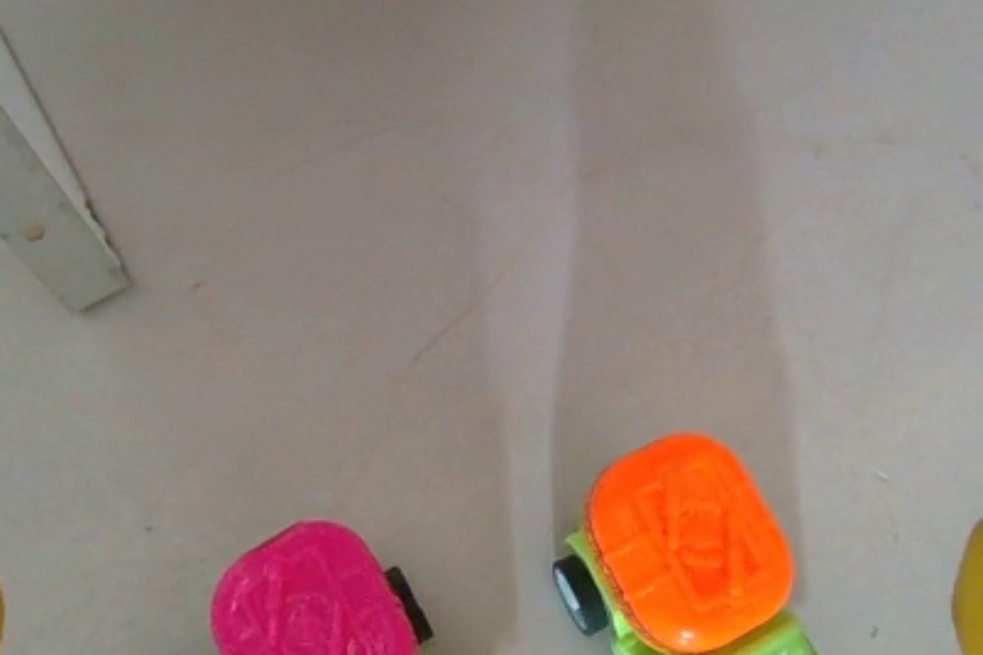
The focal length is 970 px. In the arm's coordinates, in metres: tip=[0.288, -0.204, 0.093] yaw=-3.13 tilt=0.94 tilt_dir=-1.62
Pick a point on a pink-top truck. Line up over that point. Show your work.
Pink-top truck: pixel (319, 636)
Going straight down, the gripper lands at: (440, 635)
Offset right in the image ≈ -0.018 m
Offset up in the image ≈ -0.003 m
Image right, in the arm's axes = (cos(yaw), sin(yaw)) = (cos(-3.13), sin(-3.13)) = (-1.000, -0.012)
Image up, in the arm's axes = (-sin(yaw), cos(yaw)) = (0.012, -1.000)
Move = offset right * image right + offset up * image up = -0.018 * (-1.000, -0.012) + (-0.003) * (0.012, -1.000) = (0.018, 0.003) m
Target = tip + move = (0.288, -0.204) + (0.018, 0.003) = (0.306, -0.201) m
Distance to move = sqrt(0.018^2 + 0.003^2) = 0.018 m
Lined up before the move (within 0.02 m)? 0.018 < 0.02, so yes
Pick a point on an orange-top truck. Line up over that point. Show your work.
Orange-top truck: pixel (688, 536)
Going straight down, the gripper lands at: (440, 635)
Offset right in the image ≈ 0.034 m
Offset up in the image ≈ 0.010 m
Image right, in the arm's axes = (cos(yaw), sin(yaw)) = (cos(-3.13), sin(-3.13)) = (-1.000, -0.012)
Image up, in the arm's axes = (-sin(yaw), cos(yaw)) = (0.012, -1.000)
Move = offset right * image right + offset up * image up = 0.034 * (-1.000, -0.012) + 0.010 * (0.012, -1.000) = (-0.034, -0.010) m
Target = tip + move = (0.288, -0.204) + (-0.034, -0.010) = (0.254, -0.214) m
Distance to move = sqrt((-0.034)^2 + (-0.010)^2) = 0.035 m
Lined up before the move (within 0.02 m)? 0.035 >= 0.02, so no
